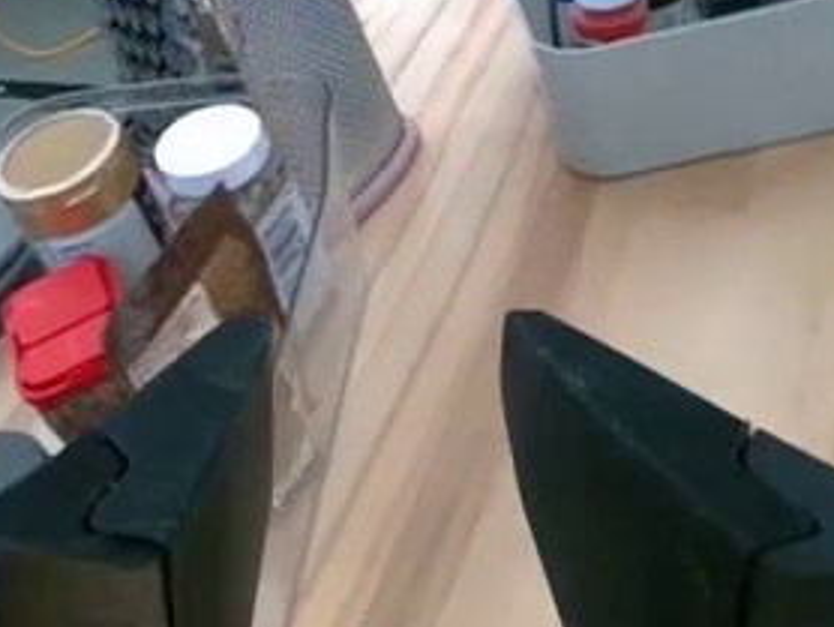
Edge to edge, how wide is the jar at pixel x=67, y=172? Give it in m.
~0.053m.
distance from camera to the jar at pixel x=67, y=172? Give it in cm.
~39.8cm.
